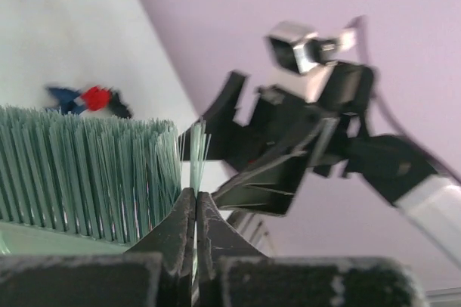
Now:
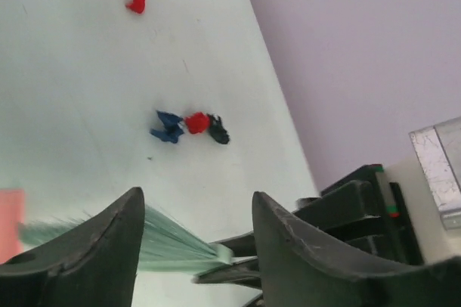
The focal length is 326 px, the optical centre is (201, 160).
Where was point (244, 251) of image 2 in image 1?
moved
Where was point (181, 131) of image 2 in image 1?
[80, 109]
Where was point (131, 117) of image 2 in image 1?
[14, 97]
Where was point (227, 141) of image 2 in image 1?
[129, 117]
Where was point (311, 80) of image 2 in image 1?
[196, 51]
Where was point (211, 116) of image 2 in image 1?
[109, 90]
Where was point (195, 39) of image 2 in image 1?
[73, 6]
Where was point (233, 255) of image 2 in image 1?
moved
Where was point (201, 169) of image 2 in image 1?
hidden
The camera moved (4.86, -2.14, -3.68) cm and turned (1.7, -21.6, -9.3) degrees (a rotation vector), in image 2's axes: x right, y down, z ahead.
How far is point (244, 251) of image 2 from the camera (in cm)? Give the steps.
Same point in image 1: it moved, so can't triangulate
Depth by eye ≈ 20.5 cm
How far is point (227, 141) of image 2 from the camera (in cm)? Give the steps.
Same point in image 1: (129, 117)
Lens distortion: small
Corrected for the turn = (129, 117) rotated by (-1.7, 21.6, 9.3) degrees = (260, 126)
Disparity in x = 260 - 227 = 33 px
Pixels from centre = 260 - 201 = 59 px
Depth = (focal length * move right - pixels from centre * move ahead) / disparity = (326 * 4.86 - 59 * (-3.68)) / 33 = (1584.36 - (-217.12)) / 33 = 1801.48 / 33 = 54.6 cm
